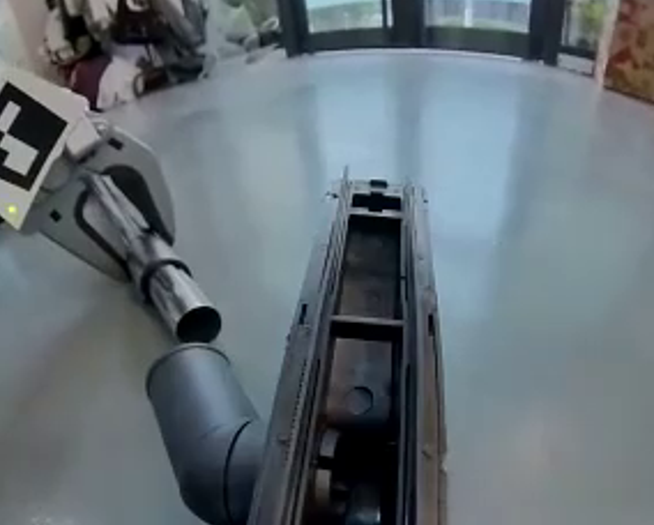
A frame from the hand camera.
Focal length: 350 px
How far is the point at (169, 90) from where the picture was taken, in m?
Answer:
Around 1.999m
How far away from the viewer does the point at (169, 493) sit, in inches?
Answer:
Around 5.6in
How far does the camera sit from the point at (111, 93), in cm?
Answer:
Around 226.7cm
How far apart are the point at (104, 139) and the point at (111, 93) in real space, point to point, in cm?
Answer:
Around 266.1cm
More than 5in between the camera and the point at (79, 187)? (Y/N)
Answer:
Y
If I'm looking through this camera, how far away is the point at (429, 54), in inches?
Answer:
Around 71.6in
